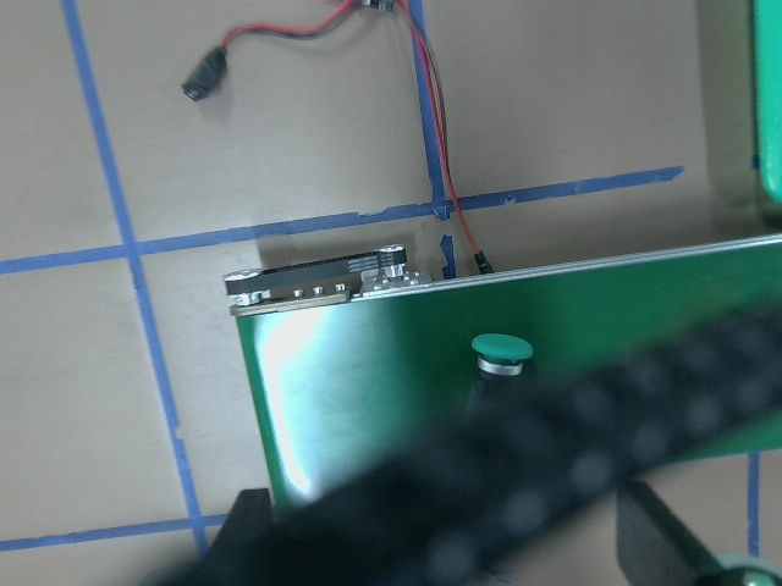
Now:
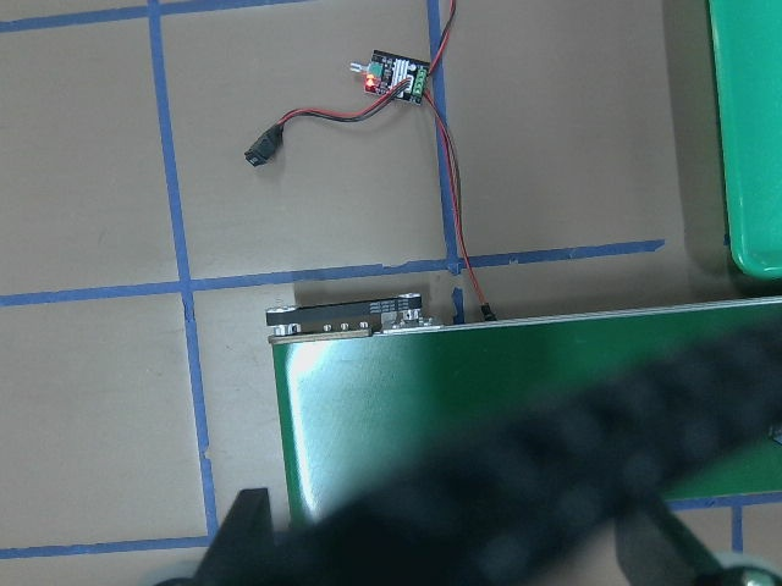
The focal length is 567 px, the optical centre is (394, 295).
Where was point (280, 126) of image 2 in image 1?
[222, 48]
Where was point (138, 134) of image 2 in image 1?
[50, 69]
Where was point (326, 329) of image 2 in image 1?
[297, 294]
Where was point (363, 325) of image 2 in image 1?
[339, 288]
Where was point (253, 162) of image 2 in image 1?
[193, 97]
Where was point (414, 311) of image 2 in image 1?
[399, 267]
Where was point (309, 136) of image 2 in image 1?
[259, 59]
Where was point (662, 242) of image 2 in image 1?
[681, 169]
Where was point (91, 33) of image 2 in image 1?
out of view
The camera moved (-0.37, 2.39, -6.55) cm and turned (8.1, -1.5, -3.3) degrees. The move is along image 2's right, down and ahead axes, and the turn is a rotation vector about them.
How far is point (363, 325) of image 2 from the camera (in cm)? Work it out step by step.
Match in image 1: (339, 288)
Lens distortion: small
Without the rotation = (339, 288) rotated by (-8.1, 1.5, 3.3) degrees = (352, 366)
Disparity in y = 366 - 325 = 41 px
Pixels from centre = 366 - 295 = 71 px
Depth = (focal length × move down - pixels from centre × move ahead) / disparity = (567 × 2.39 - 71 × (-6.55)) / 41 = (1355.13 - (-465.05)) / 41 = 1820.18 / 41 = 44.4 cm
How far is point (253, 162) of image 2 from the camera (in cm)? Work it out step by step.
Match in image 1: (193, 97)
Lens distortion: small
Without the rotation = (193, 97) rotated by (-8.1, 1.5, 3.3) degrees = (226, 174)
Disparity in x = 226 - 253 = -27 px
Pixels from centre = 226 - 394 = -168 px
Depth = (focal length × move right - pixels from centre × move ahead) / disparity = (567 × (-0.37) - (-168) × (-6.55)) / (-27) = (-209.79 - 1100.4) / (-27) = -1310.19 / (-27) = 48.5 cm
